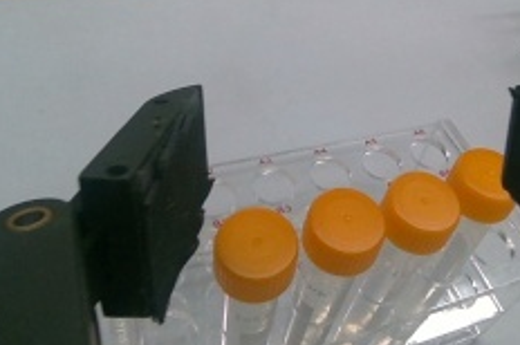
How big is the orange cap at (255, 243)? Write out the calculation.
Physical span ≈ 2.2 cm
Edge pixels: (255, 207), (255, 301)
Apparent span = 301 - 207 = 94 px
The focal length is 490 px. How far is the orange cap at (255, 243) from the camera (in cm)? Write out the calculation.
Distance = focal length × physical span / apparent span = 490 × 2.2 / 94 = 11.5 cm
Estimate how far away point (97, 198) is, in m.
0.07
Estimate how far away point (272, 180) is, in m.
0.19
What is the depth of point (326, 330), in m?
0.15
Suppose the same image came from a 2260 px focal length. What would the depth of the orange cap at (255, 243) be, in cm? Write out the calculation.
Distance = focal length × physical span / apparent span = 2260 × 2.2 / 94 = 52.9 cm
